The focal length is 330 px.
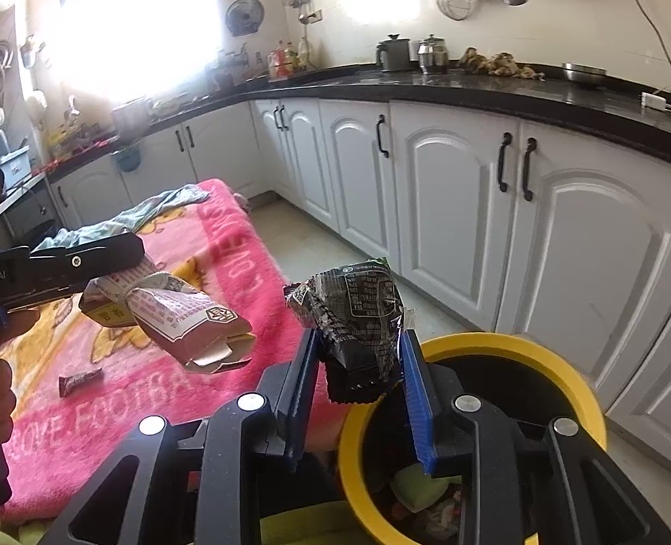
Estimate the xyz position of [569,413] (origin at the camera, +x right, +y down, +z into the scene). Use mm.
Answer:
(253, 160, 273)

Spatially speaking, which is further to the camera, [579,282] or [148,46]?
[148,46]

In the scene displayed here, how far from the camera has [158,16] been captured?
4.928 feet

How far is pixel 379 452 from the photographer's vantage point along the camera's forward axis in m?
0.361

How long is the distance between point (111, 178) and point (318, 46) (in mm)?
1533

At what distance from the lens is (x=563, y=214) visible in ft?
1.655

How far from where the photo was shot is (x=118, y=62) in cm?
150.9

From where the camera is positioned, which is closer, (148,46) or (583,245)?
(583,245)

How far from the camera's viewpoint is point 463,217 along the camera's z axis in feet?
2.479

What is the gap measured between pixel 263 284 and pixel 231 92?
6.077 feet

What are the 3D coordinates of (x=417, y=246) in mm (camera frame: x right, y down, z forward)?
(246, -79, 982)

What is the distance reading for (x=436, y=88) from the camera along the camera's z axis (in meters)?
0.614

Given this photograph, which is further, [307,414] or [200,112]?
[200,112]

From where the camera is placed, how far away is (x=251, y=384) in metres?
0.303

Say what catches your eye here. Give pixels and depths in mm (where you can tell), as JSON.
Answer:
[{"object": "small snack wrapper", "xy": [80, 381]}, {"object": "pink blanket", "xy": [210, 248], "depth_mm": 514}, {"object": "crumpled black wrapper", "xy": [356, 319], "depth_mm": 128}, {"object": "yellow bin", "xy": [567, 378], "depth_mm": 287}]

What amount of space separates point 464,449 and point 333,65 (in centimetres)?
218.5

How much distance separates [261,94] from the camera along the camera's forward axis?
1.462m

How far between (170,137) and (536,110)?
1750mm
